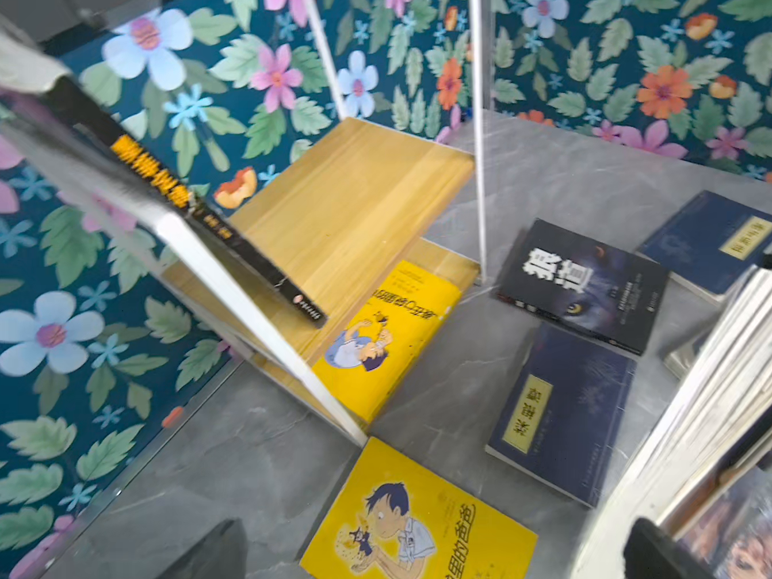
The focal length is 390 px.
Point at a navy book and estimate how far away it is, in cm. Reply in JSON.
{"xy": [557, 426], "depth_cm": 45.7}
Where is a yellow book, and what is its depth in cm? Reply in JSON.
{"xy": [419, 555], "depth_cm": 40.0}
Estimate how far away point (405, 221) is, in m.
0.386
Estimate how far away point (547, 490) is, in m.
0.434
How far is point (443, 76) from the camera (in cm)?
77.5
